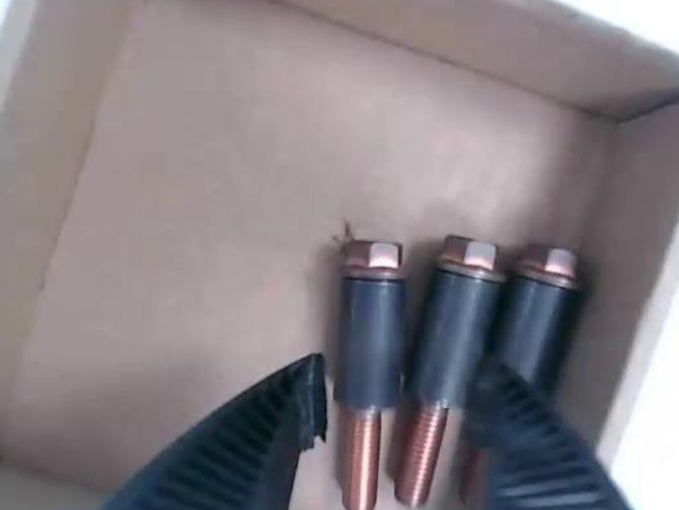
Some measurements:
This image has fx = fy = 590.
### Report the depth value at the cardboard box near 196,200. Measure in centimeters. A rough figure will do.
17 cm

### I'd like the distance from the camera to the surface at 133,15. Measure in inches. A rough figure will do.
6 in

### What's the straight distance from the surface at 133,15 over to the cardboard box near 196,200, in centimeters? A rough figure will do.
5 cm

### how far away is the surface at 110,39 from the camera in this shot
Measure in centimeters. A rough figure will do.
16 cm

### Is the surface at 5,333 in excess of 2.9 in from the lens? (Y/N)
Y

